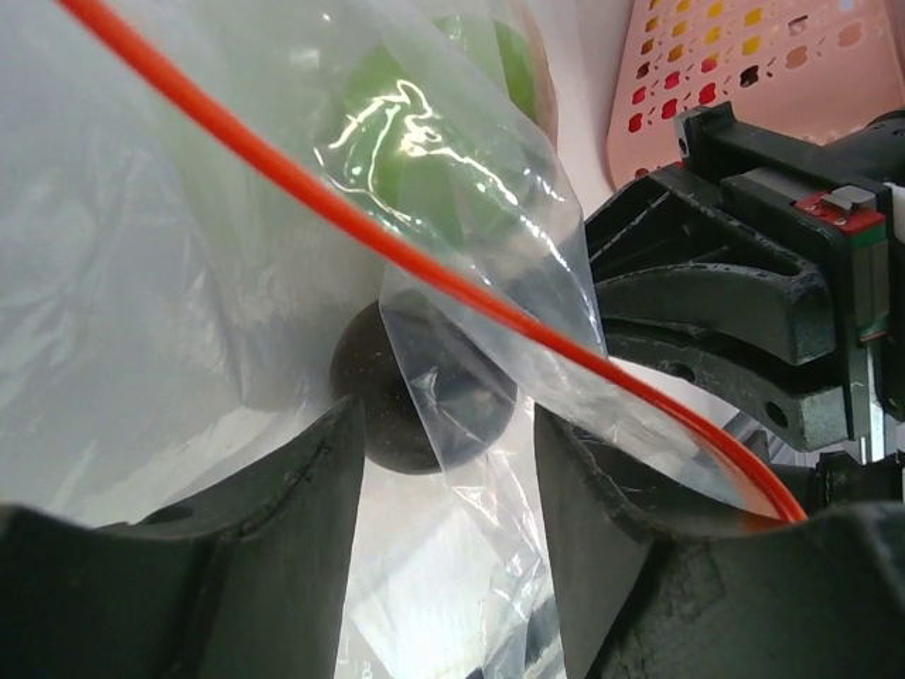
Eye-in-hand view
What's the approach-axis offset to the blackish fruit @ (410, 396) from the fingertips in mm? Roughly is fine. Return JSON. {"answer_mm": 15}
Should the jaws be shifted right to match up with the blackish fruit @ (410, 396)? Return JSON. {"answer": false}
